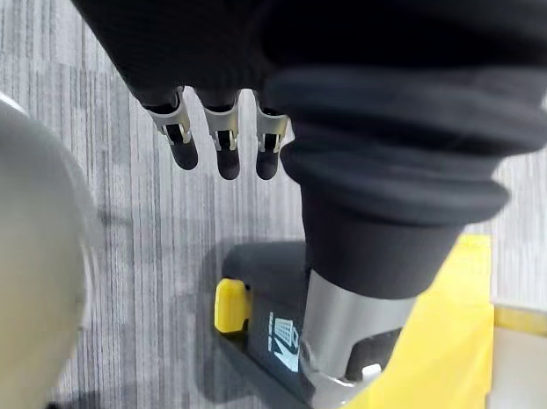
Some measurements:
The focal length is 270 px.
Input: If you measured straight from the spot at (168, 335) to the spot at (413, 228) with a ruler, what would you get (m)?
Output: 0.630 m or so.
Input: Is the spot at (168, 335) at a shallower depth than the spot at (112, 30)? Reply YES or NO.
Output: NO
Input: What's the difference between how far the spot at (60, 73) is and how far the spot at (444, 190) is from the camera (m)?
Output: The spot at (60, 73) is farther by 0.436 m.
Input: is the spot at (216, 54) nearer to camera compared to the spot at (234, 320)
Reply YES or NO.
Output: YES
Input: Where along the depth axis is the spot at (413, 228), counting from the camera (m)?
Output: 0.064 m, roughly.
